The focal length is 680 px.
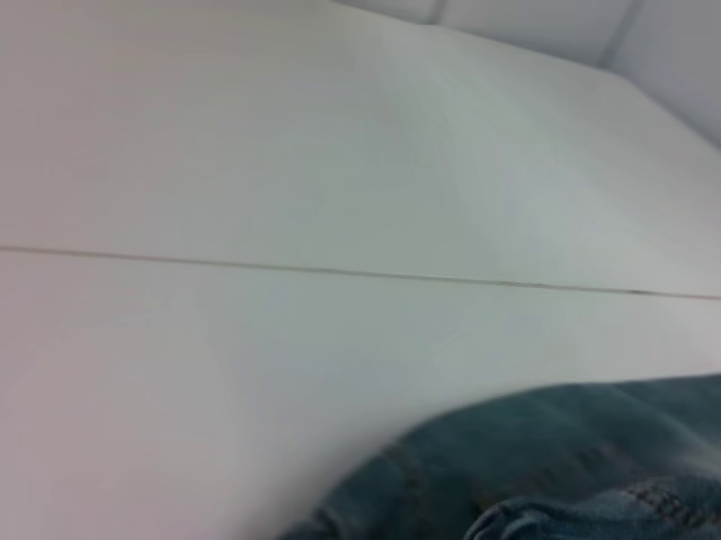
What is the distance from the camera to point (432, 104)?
764mm

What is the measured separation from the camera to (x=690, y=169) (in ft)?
3.003

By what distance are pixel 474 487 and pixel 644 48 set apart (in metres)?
1.088

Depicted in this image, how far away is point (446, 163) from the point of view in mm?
650

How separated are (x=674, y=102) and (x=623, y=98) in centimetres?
11.5

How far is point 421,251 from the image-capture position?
1.666 ft

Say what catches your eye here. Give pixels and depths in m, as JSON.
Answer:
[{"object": "shorts", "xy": [563, 461], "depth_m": 0.352}]

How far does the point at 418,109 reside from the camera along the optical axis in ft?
2.416

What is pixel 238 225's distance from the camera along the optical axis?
449mm

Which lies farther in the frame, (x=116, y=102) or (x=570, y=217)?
(x=570, y=217)

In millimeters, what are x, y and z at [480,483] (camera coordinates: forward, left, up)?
(317, -59, -96)

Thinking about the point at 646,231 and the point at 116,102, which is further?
the point at 646,231

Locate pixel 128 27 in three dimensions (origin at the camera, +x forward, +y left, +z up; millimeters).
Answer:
(636, 205, 226)

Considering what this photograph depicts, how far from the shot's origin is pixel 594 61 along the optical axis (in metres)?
1.231

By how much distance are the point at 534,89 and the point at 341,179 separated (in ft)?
1.689

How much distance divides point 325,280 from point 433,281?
0.284 feet

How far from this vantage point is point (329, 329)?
40.0 cm

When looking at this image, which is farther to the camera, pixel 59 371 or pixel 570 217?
pixel 570 217
